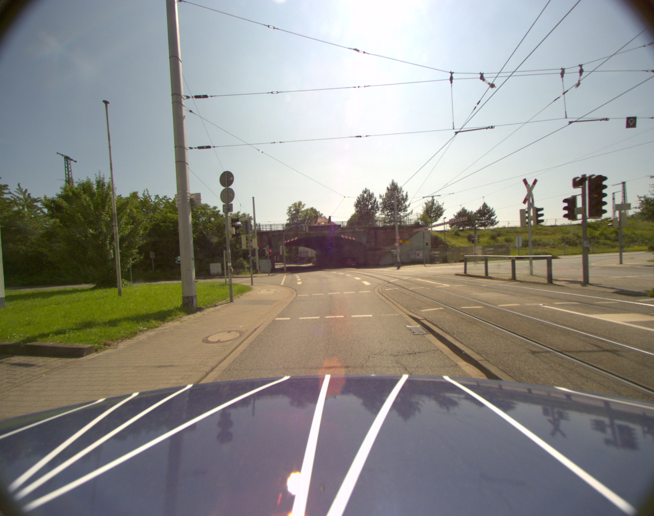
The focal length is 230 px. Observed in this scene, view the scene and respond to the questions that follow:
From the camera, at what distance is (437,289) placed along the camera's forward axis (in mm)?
9740

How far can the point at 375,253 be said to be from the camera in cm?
3424

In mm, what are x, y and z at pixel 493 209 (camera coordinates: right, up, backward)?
(47978, 14879, -66717)

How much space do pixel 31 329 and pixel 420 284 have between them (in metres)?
12.9

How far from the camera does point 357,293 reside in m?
10.1

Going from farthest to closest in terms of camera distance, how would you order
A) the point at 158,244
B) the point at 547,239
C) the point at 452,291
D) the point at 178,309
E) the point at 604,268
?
the point at 547,239
the point at 158,244
the point at 604,268
the point at 452,291
the point at 178,309

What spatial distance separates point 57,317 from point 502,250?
38446 millimetres

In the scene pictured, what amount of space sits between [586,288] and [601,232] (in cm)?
5269

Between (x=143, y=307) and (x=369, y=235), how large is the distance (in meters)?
30.8

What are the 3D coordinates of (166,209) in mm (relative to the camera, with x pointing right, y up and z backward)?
(-19018, 6027, -27022)

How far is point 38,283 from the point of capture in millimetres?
22224

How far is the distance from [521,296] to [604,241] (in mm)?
51700

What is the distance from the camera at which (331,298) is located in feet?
30.8

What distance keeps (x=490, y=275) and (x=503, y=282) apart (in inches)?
124

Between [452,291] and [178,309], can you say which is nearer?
[178,309]

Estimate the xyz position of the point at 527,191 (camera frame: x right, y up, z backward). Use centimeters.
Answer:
(908, 316, -1045)

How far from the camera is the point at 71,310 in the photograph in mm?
6501

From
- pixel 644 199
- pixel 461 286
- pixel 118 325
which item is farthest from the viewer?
pixel 644 199

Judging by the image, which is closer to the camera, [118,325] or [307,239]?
[118,325]

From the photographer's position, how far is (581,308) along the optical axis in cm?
572

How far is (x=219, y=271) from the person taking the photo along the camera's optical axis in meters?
25.4

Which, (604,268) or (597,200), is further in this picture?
(604,268)

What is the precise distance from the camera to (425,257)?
28.2 m
